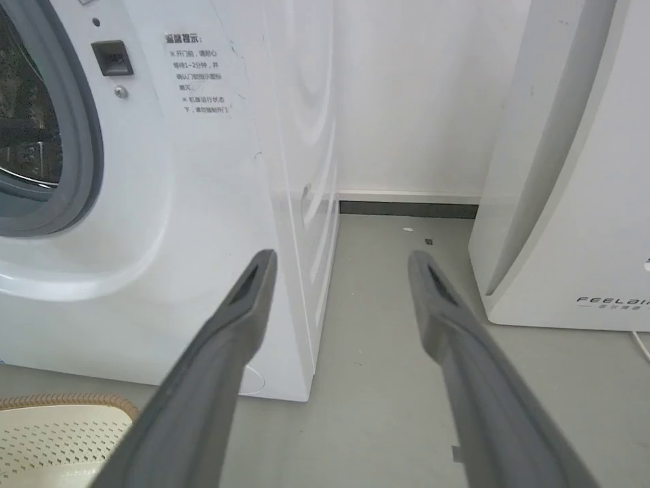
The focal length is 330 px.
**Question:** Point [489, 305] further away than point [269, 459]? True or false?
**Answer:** True

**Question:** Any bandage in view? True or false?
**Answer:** False

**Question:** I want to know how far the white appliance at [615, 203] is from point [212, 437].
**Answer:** Approx. 497 mm

